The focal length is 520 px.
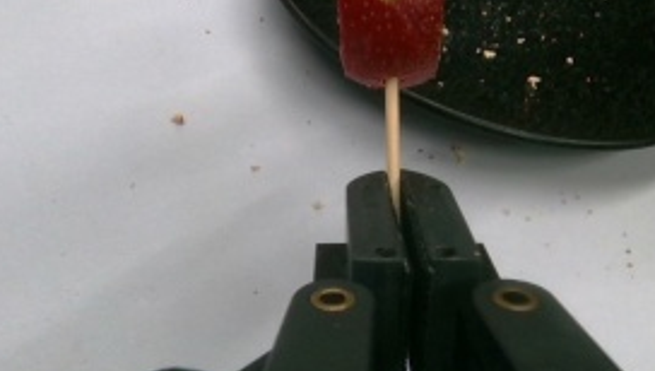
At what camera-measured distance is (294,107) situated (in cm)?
18.8

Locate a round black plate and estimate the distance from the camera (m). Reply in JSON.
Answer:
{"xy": [576, 30], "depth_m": 0.226}

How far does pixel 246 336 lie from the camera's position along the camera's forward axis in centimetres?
13.7

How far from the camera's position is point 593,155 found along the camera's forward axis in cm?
19.4

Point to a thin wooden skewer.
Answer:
(391,138)

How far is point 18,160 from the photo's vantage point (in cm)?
15.9

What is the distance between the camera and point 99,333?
0.13 metres

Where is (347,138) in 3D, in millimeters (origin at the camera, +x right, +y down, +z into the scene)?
(7, -16, 182)

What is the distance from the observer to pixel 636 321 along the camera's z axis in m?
0.15

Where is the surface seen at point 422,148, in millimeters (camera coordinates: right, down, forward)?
(34, -13, 185)

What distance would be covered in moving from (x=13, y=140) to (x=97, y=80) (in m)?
0.04

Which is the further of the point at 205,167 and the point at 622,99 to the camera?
the point at 622,99

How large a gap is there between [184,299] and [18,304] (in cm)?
4.1

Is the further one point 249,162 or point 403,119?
point 403,119

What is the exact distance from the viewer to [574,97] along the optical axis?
192mm

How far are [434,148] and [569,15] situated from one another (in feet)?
0.35

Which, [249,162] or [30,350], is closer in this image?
[30,350]

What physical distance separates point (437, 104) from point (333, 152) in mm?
38

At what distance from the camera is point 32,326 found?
131mm
